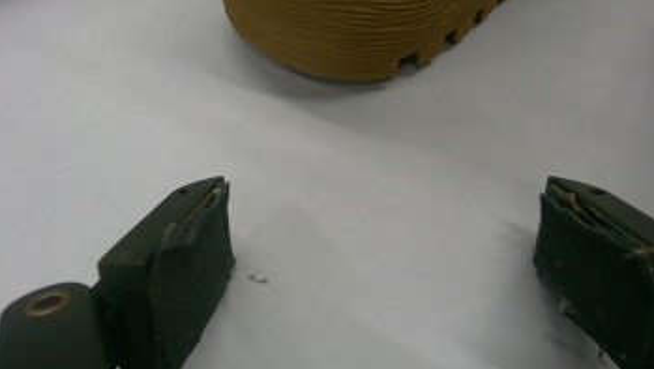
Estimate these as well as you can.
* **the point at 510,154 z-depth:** 12.0 cm.
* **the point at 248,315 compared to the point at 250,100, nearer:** The point at 248,315.
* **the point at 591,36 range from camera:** 14.7 cm.
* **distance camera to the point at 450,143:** 12.3 cm.
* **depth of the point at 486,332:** 9.4 cm.
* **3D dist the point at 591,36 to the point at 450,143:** 7.9 cm.
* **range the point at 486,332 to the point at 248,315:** 5.6 cm.
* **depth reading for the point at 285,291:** 10.2 cm.
